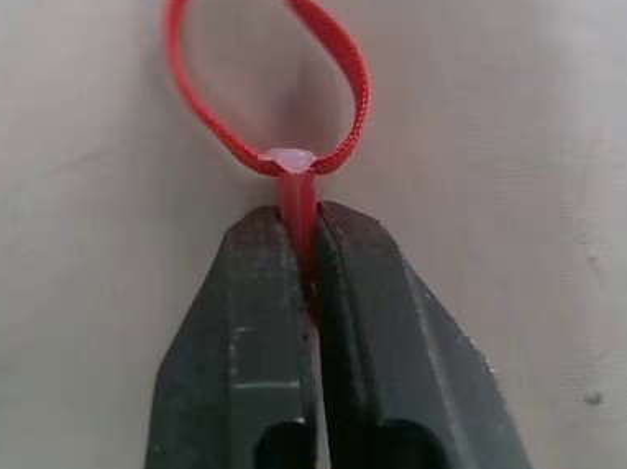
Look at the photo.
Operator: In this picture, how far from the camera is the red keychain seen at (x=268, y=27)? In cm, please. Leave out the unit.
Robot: 11.1
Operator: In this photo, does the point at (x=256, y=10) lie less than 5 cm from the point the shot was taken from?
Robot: no
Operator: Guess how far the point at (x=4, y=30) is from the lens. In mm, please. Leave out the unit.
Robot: 106
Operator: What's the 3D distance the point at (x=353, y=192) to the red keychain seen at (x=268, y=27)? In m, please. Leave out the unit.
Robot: 0.033
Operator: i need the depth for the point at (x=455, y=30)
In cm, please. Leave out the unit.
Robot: 11.6
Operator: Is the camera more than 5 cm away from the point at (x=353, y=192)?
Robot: yes
